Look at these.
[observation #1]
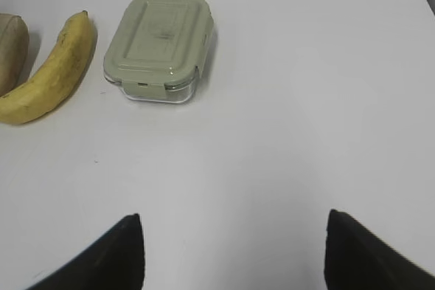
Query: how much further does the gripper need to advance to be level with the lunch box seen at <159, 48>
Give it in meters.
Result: 0.309 meters
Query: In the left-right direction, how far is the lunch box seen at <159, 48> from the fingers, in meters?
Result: Left 0.074 meters
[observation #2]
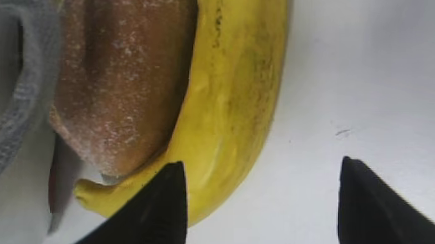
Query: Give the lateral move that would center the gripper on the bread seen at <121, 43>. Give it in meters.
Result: Left 0.051 meters
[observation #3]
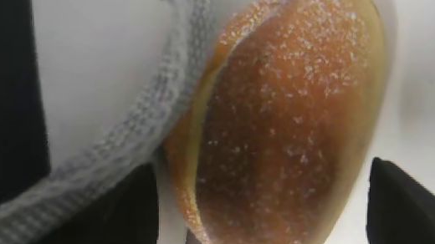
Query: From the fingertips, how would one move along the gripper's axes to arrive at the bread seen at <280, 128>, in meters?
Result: Right 0.005 meters, up 0.022 meters, back 0.003 meters
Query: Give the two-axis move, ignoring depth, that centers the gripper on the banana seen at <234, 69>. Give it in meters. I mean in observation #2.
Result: Left 0.009 meters, up 0.019 meters
